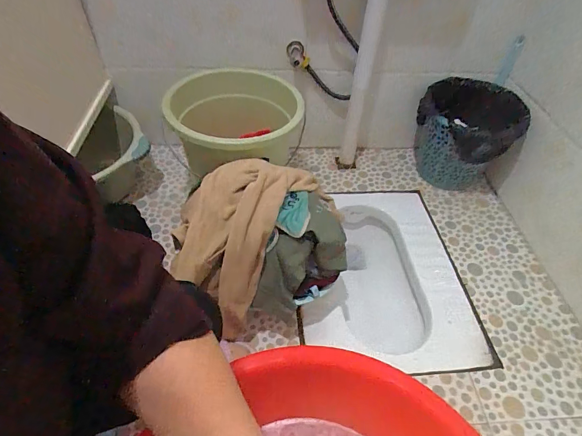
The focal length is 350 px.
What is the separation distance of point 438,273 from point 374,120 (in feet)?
1.681

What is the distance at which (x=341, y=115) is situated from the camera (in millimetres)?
1102

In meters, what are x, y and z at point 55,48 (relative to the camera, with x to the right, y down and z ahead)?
(-0.572, -0.412, 0.852)

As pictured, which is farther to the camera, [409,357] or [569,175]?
[569,175]

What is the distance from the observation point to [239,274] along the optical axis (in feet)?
2.054

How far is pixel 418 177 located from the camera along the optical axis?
1.073 metres

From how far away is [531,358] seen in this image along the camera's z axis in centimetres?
73.0

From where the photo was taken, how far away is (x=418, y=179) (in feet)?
3.497

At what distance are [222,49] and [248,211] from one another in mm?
656

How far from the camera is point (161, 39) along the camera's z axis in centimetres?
89.7

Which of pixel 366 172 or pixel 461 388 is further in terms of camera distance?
pixel 366 172

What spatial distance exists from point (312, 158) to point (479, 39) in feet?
1.778

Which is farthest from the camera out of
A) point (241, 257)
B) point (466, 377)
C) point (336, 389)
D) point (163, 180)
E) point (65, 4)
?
point (163, 180)

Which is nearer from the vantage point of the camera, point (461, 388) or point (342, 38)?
point (461, 388)

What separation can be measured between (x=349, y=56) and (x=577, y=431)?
3.016ft

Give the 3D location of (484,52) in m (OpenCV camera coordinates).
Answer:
(0.521, -0.445, 0.943)

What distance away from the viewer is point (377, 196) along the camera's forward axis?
1.040 metres

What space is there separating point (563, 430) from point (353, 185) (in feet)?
2.329

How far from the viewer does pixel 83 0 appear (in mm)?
799

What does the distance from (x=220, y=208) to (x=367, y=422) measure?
44.2 cm

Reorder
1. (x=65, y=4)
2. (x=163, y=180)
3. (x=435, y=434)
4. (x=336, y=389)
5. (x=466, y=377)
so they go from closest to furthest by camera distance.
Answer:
(x=435, y=434) < (x=336, y=389) < (x=466, y=377) < (x=65, y=4) < (x=163, y=180)

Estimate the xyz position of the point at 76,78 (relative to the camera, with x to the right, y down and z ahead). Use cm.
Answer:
(-54.7, -35.6, 89.4)

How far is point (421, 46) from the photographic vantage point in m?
0.877
